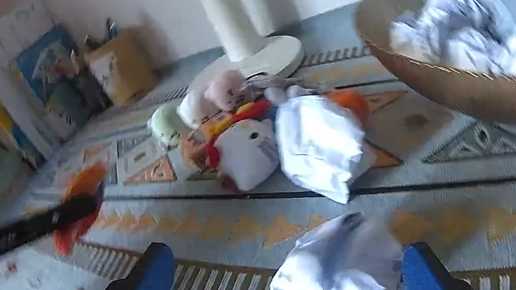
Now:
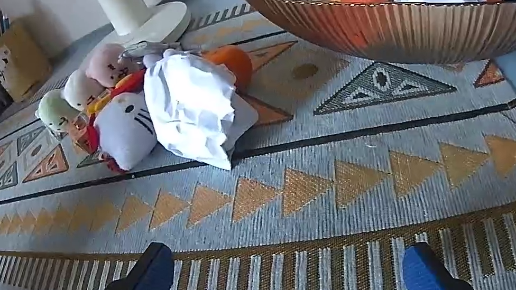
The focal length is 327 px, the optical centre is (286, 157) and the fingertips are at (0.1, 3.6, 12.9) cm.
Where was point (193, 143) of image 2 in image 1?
[318, 177]
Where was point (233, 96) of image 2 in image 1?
[362, 141]
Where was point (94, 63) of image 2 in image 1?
[215, 86]
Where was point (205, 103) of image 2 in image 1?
[335, 143]
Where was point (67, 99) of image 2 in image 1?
[183, 115]
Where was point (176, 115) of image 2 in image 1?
[306, 150]
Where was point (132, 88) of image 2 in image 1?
[255, 116]
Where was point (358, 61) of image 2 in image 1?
[463, 117]
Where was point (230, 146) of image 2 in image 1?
[351, 183]
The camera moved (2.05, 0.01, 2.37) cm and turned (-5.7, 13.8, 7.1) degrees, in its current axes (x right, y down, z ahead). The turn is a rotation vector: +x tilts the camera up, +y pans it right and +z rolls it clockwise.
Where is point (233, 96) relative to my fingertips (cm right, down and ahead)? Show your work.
In image 1: (362, 141)
Lens distortion: small
With the camera's turn undone = (362, 141) rotated by (5.7, -13.8, -7.1) degrees = (278, 105)
Shift in x = 278 − 233 = 45 px
Pixels from centre = 278 − 286 = -8 px
Depth = (focal length × move right − pixels from centre × move ahead) ÷ shift = (327 × 2.05 − (-8) × 2.37) ÷ 45 = (670.35 − (-18.96)) ÷ 45 = 689.31 ÷ 45 = 15.3 cm
Right of the camera = (x − centre x) × depth ÷ focal length = (233 − 286) × 15.3 ÷ 327 = -2.5 cm
Down from the camera = (y − centre y) × depth ÷ focal length = (96 − 157) × 15.3 ÷ 327 = -2.9 cm
From the fingertips = (right, down, depth) − fingertips = (-2.5, -2.9, 15.3) − (0.1, 3.6, 12.9) = (-2.6, -6.5, 2.4) cm
Between the fingers? no
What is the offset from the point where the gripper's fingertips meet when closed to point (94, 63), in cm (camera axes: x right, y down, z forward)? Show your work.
In image 1: (215, 86)
Lens distortion: too large to triangulate
Depth ≈ 23.1 cm
Right of the camera ≈ -16.0 cm
Down from the camera ≈ -7.9 cm
From the fingertips = (right, down, depth) − fingertips = (-16.0, -7.9, 23.1) − (0.1, 3.6, 12.9) = (-16.1, -11.5, 10.2) cm
Between the fingers? no
